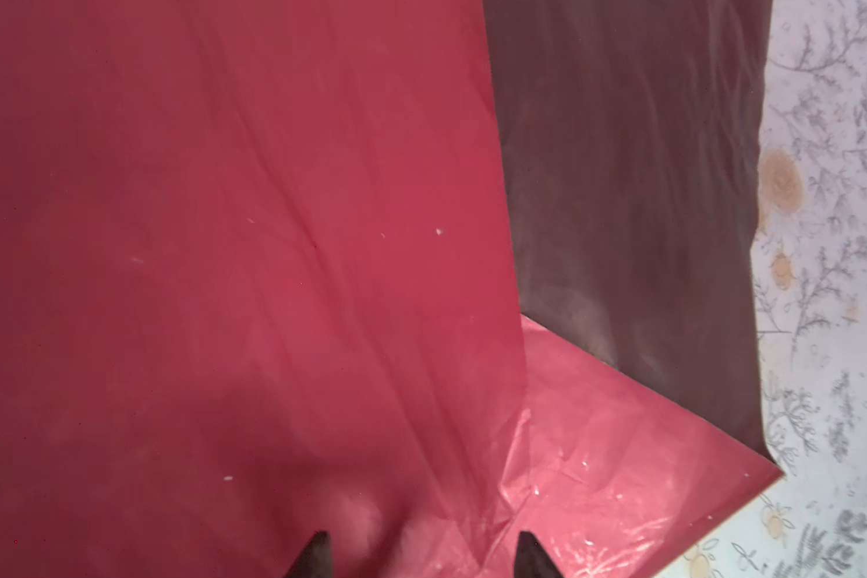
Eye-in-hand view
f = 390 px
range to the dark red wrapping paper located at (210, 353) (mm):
125
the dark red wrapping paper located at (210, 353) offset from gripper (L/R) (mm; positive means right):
-67
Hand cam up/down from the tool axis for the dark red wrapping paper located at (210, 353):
up
